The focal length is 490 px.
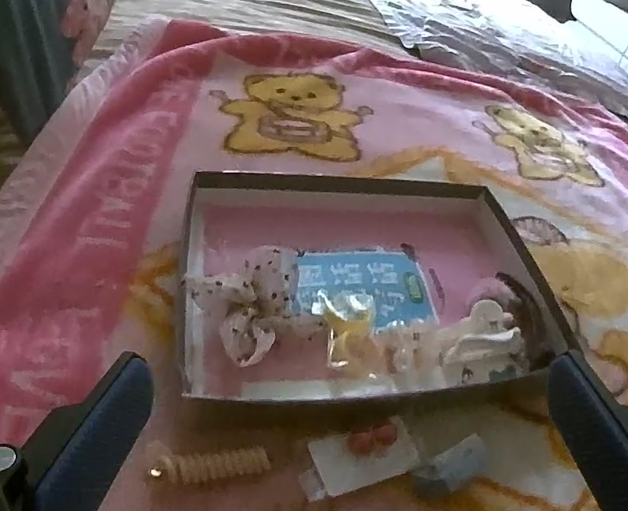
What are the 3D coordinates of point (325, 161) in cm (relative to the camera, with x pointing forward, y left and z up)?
(53.4, -1.2, 10.5)

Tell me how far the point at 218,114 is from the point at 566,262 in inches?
17.33

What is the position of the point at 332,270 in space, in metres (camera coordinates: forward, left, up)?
(0.413, -0.015, -0.012)

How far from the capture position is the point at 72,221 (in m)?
0.406

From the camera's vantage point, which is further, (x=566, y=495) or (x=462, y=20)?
(x=462, y=20)

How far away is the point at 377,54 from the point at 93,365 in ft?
2.150

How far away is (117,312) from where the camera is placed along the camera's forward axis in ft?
1.150

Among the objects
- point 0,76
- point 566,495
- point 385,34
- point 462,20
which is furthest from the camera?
point 462,20

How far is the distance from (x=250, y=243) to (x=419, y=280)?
151 millimetres

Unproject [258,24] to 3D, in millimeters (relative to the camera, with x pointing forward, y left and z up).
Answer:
(833, 109, 430)

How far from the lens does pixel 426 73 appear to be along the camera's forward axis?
2.409 ft

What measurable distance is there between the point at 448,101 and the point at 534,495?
1.939 ft

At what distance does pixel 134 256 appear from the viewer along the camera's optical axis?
0.392m

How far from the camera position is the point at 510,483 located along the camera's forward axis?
0.294 m

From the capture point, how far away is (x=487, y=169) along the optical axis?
1.933ft

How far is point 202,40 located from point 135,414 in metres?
0.678

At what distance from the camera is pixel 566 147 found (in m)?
0.681

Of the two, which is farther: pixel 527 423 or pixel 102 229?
pixel 102 229

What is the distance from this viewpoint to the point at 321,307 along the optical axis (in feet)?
1.235

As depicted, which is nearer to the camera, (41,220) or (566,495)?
(566,495)

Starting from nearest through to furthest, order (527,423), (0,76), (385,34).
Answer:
(527,423)
(0,76)
(385,34)

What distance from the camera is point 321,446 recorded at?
29.3cm

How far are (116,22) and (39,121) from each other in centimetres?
42.5
